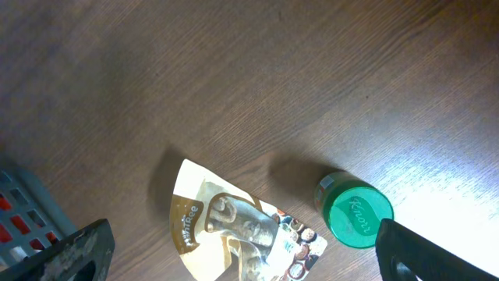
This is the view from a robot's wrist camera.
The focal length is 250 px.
After a left-right flip of the picture, where would the green-lidded jar sit relative to the snack pouch: right or left?
A) left B) right
Answer: A
Suppose the green-lidded jar is rotated so it points at the snack pouch. Does it then point left or right in the camera's view?
A) right B) left
Answer: B
